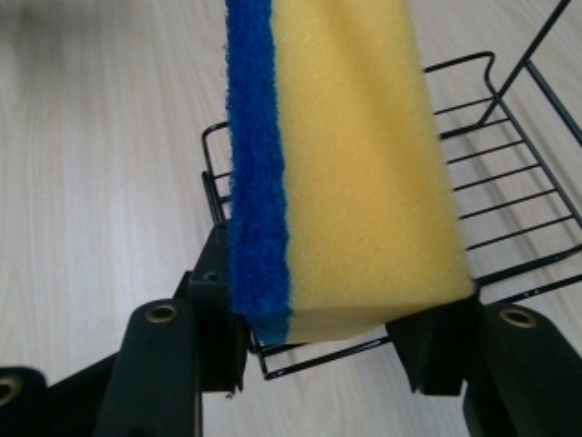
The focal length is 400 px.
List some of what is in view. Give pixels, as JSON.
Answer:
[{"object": "black wire rack", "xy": [528, 182]}]

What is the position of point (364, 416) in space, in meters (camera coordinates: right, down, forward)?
(0.041, 0.111, 0.223)

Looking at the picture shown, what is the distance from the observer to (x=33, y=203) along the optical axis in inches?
11.10

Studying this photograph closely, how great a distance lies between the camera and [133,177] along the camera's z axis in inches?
11.33

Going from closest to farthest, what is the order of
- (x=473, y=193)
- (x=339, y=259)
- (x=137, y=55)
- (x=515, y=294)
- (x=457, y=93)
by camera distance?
(x=339, y=259)
(x=515, y=294)
(x=473, y=193)
(x=457, y=93)
(x=137, y=55)

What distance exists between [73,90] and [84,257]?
152 millimetres

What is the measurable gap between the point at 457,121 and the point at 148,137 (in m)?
0.234

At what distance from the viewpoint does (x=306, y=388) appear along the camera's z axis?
0.751 ft

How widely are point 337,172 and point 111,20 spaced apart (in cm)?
38.1

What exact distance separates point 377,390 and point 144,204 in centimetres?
19.5

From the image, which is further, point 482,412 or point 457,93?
point 457,93

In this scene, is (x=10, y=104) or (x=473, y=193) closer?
(x=473, y=193)

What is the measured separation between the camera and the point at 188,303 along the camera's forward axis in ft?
0.242

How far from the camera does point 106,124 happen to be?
30.8 centimetres

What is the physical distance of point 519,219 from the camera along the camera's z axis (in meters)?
0.267

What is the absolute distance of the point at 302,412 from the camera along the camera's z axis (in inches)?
8.83

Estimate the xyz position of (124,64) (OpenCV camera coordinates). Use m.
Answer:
(-0.143, -0.132, 0.332)

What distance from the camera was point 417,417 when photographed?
0.729 ft
